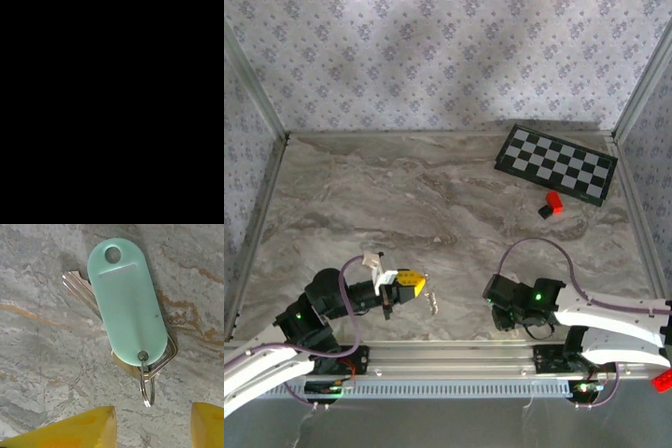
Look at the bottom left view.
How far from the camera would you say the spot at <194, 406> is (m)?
0.089

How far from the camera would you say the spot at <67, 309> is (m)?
0.113

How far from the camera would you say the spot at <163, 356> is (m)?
0.108

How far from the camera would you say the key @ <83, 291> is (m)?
0.109

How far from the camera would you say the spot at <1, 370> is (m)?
0.130

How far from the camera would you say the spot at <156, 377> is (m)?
0.113

